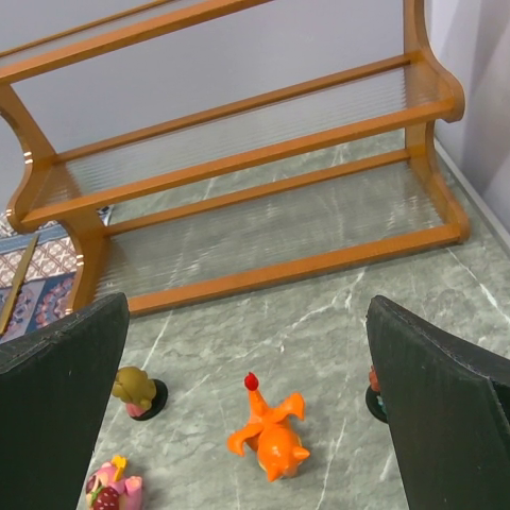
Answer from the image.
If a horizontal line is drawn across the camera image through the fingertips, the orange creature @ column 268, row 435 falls below it.
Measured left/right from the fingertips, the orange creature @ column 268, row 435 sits 1.3 cm right.
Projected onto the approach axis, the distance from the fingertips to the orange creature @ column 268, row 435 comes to 2.7 cm.
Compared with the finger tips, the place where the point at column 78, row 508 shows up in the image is lower.
